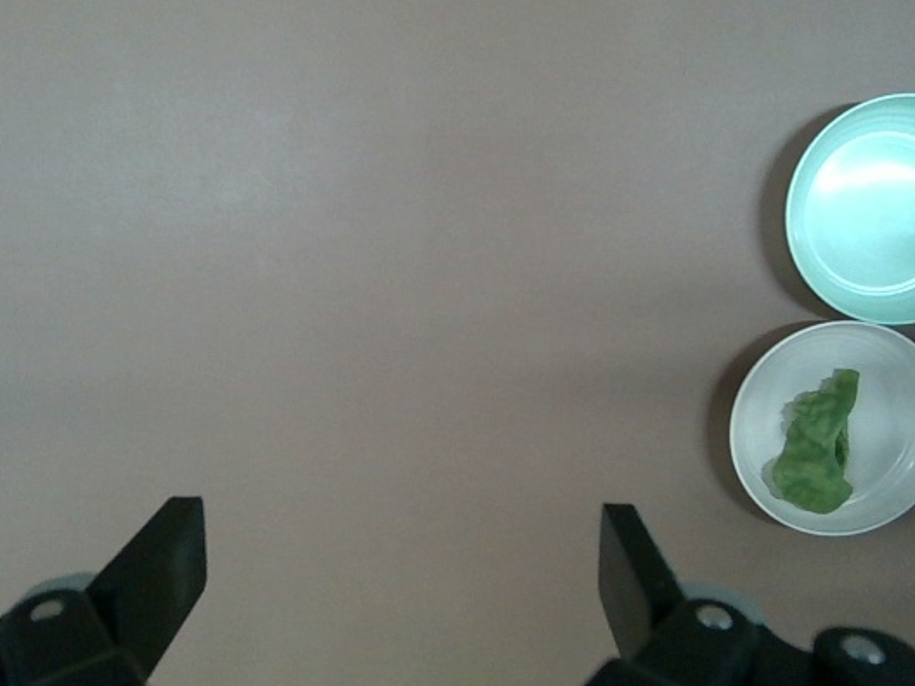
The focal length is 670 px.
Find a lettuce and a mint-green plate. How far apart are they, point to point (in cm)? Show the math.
Lettuce: pixel (817, 440), depth ≈ 58.5 cm
Mint-green plate: pixel (891, 207), depth ≈ 59.0 cm
Gap across the image ≈ 21.7 cm
Depth gap = 59.0 - 58.5 = 0.5 cm
Distance = sqrt(gap across the image^2 + depth gap^2) = sqrt(21.7^2 + 0.5^2) = 21.7 cm
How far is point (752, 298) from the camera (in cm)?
60.6
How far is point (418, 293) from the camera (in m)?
0.60
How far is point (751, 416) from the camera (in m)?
0.60
